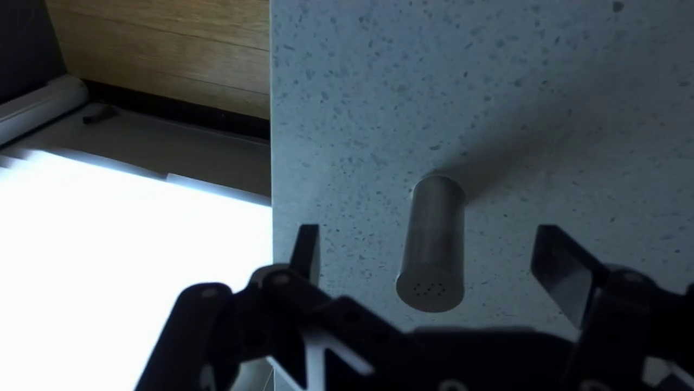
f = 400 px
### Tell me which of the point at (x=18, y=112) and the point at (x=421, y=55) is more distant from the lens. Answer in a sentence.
Of the point at (x=18, y=112) and the point at (x=421, y=55), the more remote from the camera is the point at (x=18, y=112).

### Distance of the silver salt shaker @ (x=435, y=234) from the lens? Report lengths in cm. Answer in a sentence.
The distance between the lens and the silver salt shaker @ (x=435, y=234) is 20.4 cm.

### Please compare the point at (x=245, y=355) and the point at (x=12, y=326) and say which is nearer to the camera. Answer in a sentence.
Of the point at (x=245, y=355) and the point at (x=12, y=326), the one in front from the camera's view is the point at (x=245, y=355).

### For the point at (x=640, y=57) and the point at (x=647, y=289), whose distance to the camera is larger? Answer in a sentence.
Of the two, the point at (x=640, y=57) and the point at (x=647, y=289), the farther is the point at (x=640, y=57).

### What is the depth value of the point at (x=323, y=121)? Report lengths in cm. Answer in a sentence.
The image puts the point at (x=323, y=121) at a depth of 24.4 cm.

